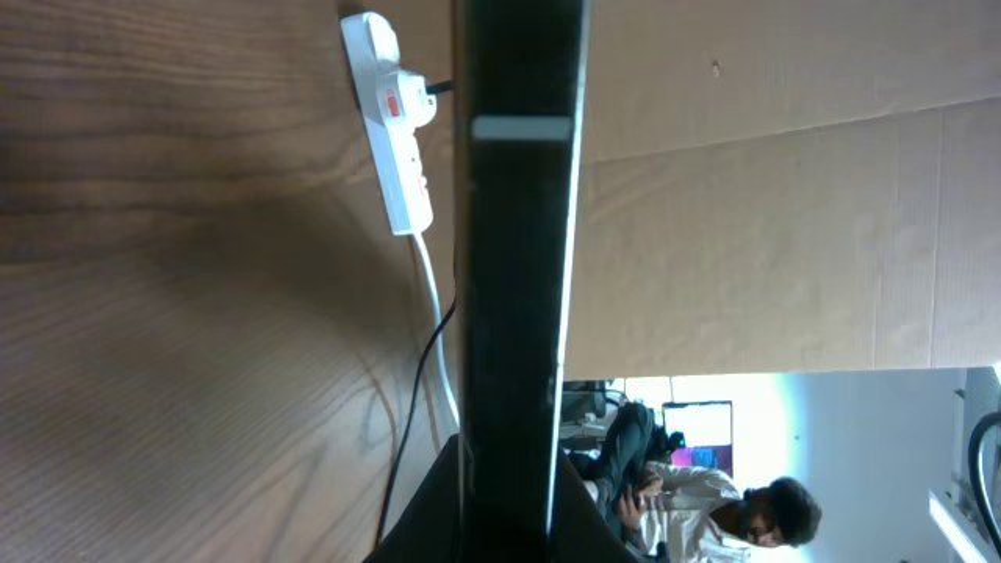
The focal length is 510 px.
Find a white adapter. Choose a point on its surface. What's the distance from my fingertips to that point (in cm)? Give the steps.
Where the fingertips would meet: at (499, 462), depth ≈ 9.5 cm
White adapter: at (398, 102), depth ≈ 45.3 cm
Ahead = object depth − fingertip depth = 45.3 − 9.5 = 35.8 cm
Right of the fingertips ≈ -9.4 cm
Down from the fingertips ≈ -19.4 cm
Distance = √(ahead² + right² + down²) = √(35.8² + (-9.4)² + (-19.4)²) = 41.8 cm
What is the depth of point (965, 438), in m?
3.167
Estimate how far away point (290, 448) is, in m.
0.349
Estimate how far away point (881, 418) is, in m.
3.265
